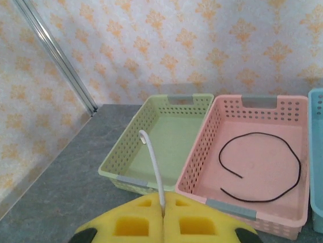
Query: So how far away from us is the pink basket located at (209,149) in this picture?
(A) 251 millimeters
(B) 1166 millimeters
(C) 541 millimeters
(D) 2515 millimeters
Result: (C) 541 millimeters
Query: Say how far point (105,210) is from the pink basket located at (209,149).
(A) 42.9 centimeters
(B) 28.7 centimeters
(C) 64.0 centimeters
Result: (B) 28.7 centimeters
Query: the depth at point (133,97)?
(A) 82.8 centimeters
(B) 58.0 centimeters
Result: (A) 82.8 centimeters
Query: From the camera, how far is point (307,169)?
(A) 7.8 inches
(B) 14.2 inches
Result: (B) 14.2 inches
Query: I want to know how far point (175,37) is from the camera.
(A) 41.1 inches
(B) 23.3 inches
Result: (B) 23.3 inches
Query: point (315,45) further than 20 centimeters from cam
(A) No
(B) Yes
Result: (B) Yes
